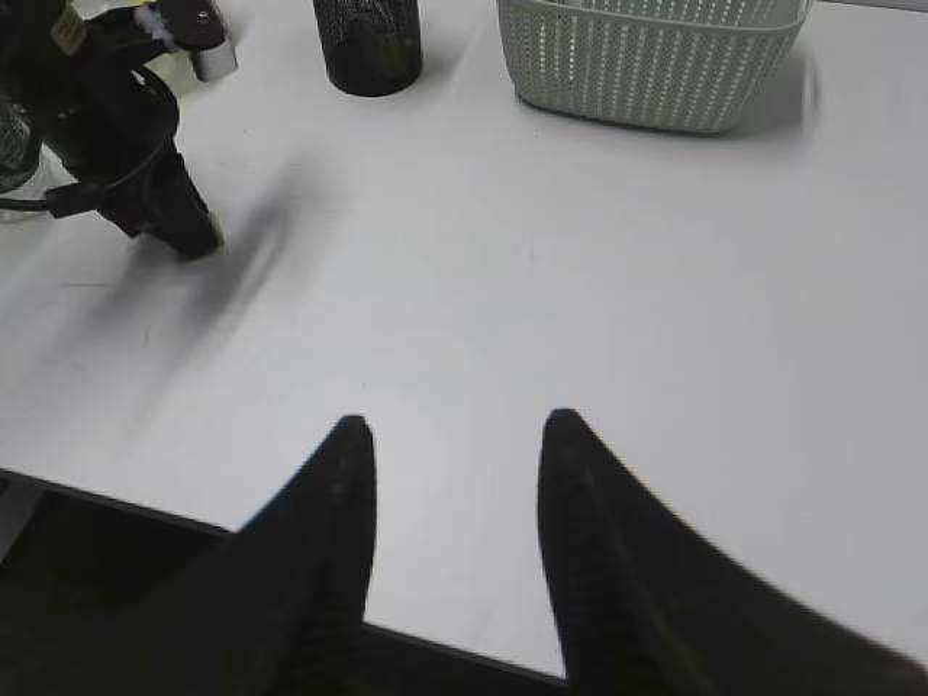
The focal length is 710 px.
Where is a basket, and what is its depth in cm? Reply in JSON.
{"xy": [654, 58], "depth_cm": 45.0}
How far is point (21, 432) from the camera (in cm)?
37.4
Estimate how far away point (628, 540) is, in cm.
8.1
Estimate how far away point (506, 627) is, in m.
0.307
